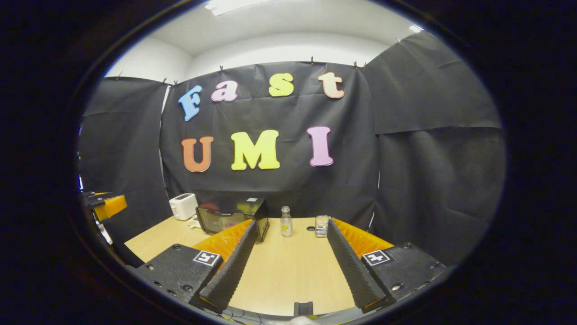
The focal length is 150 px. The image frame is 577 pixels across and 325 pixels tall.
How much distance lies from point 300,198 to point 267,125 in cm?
63.4

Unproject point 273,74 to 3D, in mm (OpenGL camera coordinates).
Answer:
(-127, 854, -958)

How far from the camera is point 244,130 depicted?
981mm

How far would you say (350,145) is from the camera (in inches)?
37.30

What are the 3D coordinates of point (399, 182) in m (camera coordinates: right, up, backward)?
(0.690, -0.116, -0.697)

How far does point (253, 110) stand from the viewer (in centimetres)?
97.6

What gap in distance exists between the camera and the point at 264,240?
63.9 cm

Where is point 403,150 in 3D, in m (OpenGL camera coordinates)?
(0.688, 0.103, -0.660)

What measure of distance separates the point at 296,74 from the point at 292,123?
1.677ft

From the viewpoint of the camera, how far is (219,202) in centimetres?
72.6

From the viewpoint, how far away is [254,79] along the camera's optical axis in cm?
96.3

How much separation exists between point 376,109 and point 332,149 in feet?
1.709

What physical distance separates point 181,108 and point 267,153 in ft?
2.753

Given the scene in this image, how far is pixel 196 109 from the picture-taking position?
87.8 cm

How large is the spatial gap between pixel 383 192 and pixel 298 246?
2.394 feet

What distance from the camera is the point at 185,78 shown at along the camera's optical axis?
798 mm

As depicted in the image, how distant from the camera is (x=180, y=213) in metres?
0.744

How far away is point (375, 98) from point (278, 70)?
82.4 cm
